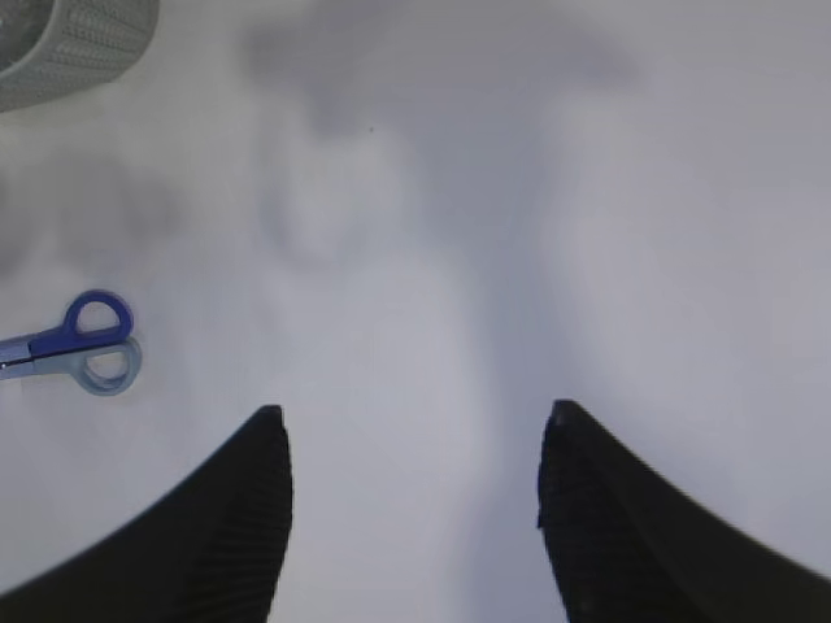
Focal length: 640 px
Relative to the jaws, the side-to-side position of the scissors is 171 millimetres left.
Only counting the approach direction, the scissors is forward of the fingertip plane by 186 millimetres.
